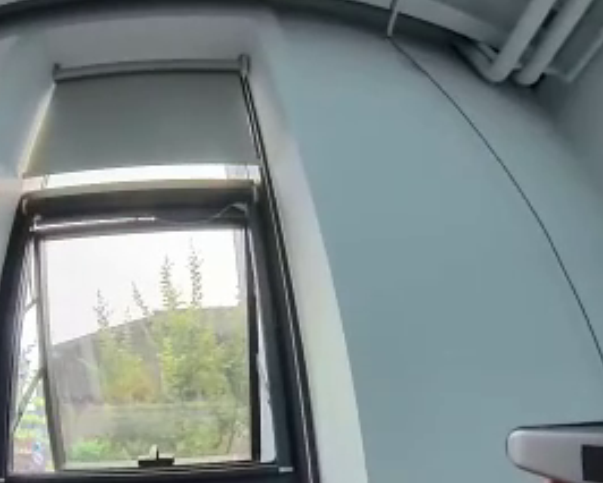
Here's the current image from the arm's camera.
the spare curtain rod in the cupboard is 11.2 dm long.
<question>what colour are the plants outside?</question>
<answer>the plants outside are green.</answer>
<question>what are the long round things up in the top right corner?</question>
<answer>pipes</answer>
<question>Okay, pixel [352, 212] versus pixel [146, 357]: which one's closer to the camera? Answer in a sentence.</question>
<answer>Between pixel [146, 357] and pixel [352, 212], the nearer to the camera turns out to be pixel [352, 212].</answer>
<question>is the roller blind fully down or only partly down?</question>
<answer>only partly down</answer>
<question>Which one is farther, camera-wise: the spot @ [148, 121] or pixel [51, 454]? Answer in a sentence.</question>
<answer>Ranking the spot @ [148, 121] and pixel [51, 454] by depth, the farther comes out as the spot @ [148, 121].</answer>
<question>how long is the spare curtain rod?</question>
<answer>the spare curtain rod is 11.2 dm long.</answer>
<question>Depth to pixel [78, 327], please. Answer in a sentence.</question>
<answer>From where the picture was taken, pixel [78, 327] is about 0.889 m away.</answer>
